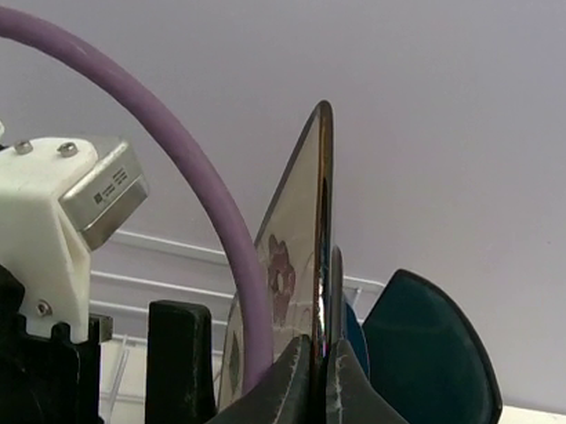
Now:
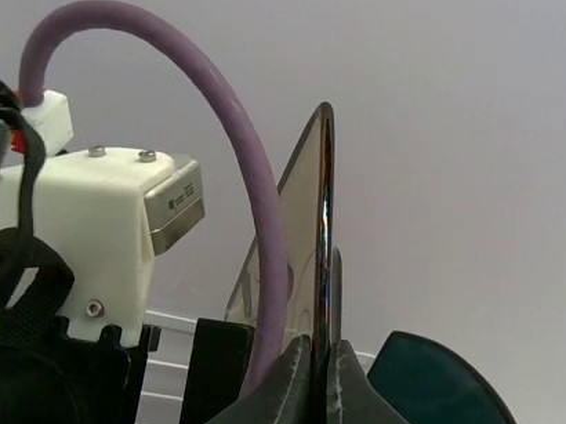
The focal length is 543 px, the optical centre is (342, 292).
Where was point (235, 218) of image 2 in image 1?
[249, 162]
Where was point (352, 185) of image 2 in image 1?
[364, 130]
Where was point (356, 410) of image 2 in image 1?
on the gripper
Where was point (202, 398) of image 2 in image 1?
moved
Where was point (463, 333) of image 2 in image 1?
[470, 269]
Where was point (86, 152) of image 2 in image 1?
moved
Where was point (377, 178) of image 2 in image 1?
[389, 123]
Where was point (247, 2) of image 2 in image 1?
out of view
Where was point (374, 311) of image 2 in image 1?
[385, 248]
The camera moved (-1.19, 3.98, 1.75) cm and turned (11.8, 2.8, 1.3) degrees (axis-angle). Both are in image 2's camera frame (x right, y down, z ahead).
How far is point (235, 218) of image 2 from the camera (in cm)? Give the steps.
In image 1: (249, 162)
Lens distortion: small
Without the rotation = (249, 162) rotated by (-11.8, -2.8, -1.3) degrees = (223, 278)
Disparity in y = 278 − 218 = 60 px
Pixels from centre = 278 − 292 = -14 px
Depth = (focal length × move down − pixels from centre × move ahead) / disparity = (543 × 3.98 − (-14) × 1.75) / 60 = (2161.14 − (-24.5)) / 60 = 2185.64 / 60 = 36.4 cm
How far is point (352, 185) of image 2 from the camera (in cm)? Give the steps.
In image 1: (364, 130)
Lens distortion: small
Without the rotation = (364, 130) rotated by (-11.8, -2.8, -1.3) degrees = (335, 246)
Disparity in y = 246 − 185 = 61 px
Pixels from centre = 246 − 292 = -46 px
Depth = (focal length × move down − pixels from centre × move ahead) / disparity = (543 × 3.98 − (-46) × 1.75) / 61 = (2161.14 − (-80.5)) / 61 = 2241.64 / 61 = 36.7 cm
